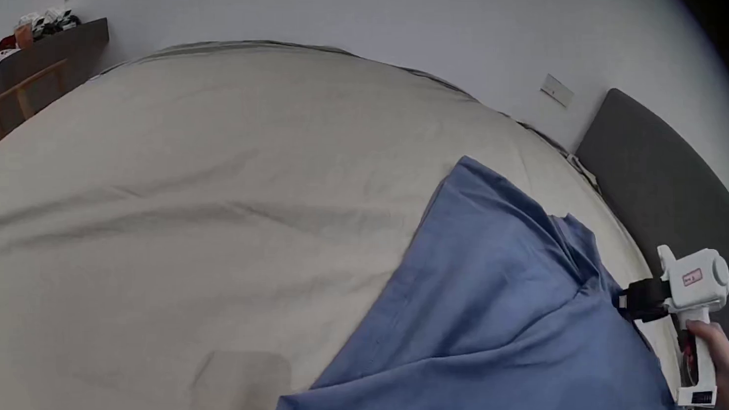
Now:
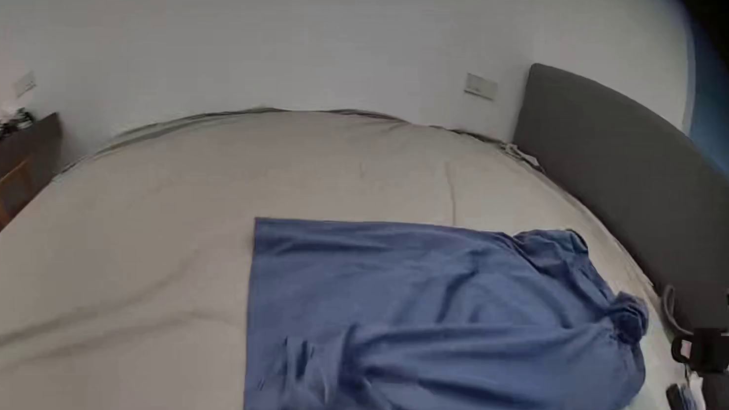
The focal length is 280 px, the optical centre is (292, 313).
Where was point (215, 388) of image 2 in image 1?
[272, 311]
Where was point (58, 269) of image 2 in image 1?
[77, 151]
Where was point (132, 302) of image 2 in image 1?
[164, 187]
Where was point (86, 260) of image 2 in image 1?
[113, 143]
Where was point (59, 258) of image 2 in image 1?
[81, 142]
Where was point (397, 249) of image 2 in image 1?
[488, 208]
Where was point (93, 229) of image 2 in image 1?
[128, 117]
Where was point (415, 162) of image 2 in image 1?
[491, 137]
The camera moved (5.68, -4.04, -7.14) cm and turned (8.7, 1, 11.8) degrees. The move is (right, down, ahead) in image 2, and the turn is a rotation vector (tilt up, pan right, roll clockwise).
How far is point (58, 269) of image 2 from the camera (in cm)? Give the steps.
Same point in image 1: (77, 151)
Lens distortion: too large to triangulate
Depth by eye ~ 35.6 cm
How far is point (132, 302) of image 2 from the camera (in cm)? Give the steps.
Same point in image 1: (164, 187)
Lens distortion: too large to triangulate
Depth by eye ~ 30.6 cm
